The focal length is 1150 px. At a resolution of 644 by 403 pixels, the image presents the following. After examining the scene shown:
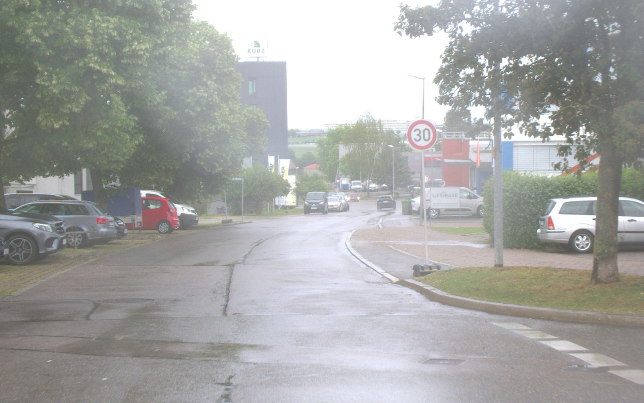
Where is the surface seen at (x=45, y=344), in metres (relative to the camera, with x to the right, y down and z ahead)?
(-2.78, 1.48, 11.66)

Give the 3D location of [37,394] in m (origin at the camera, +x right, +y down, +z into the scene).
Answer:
(-2.07, 1.43, 8.42)

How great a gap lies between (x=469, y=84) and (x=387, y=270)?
7.27 m

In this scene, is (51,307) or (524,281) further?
(524,281)

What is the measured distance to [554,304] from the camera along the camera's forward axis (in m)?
14.8

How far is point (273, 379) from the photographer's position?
914cm

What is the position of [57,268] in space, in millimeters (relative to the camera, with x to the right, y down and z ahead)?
(-5778, 1558, 25321)

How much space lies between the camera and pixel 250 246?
3599 cm

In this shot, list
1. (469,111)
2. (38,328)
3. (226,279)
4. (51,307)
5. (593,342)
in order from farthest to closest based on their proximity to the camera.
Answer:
(226,279), (469,111), (51,307), (38,328), (593,342)

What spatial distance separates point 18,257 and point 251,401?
62.7 feet

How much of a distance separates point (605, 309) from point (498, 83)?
15.9ft

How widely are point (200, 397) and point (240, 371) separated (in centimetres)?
126

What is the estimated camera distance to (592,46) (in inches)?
655

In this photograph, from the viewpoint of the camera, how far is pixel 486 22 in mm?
15640

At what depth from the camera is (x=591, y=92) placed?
15.9 m

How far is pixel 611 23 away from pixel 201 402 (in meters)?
8.83

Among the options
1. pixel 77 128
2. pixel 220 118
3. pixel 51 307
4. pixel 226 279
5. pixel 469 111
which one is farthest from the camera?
pixel 220 118

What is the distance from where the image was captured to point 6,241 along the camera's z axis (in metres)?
24.0

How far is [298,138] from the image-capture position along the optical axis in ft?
72.4

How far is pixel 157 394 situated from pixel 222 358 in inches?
82.2

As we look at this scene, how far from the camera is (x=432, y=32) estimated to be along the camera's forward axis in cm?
1652

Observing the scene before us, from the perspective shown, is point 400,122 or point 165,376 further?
point 400,122
